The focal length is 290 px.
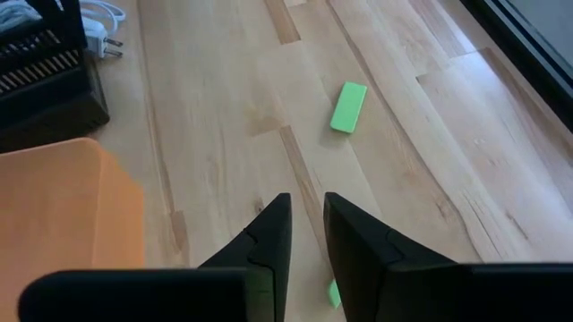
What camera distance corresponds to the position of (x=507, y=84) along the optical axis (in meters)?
0.28

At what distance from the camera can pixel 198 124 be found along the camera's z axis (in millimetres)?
275

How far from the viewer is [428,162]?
249 mm

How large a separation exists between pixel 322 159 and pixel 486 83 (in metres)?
0.18

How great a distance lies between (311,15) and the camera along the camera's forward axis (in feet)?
1.07

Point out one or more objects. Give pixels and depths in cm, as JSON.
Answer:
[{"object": "tray", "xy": [81, 210], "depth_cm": 24.4}]

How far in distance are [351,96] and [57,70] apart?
11.17 inches

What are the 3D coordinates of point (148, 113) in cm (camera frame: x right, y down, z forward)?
(-13.3, -4.6, 28.2)

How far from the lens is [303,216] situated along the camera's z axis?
0.23 m

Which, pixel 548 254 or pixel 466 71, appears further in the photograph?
pixel 466 71

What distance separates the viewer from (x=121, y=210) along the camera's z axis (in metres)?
0.21

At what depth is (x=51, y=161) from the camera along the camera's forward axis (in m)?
0.20

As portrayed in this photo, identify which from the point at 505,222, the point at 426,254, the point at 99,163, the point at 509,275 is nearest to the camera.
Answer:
the point at 509,275

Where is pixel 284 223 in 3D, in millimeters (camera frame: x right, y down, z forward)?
(0, 17, 82)

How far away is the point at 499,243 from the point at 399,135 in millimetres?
112

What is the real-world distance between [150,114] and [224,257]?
0.841ft

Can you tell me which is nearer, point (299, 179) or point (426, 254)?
point (426, 254)

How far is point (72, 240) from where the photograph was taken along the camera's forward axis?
23.4 cm
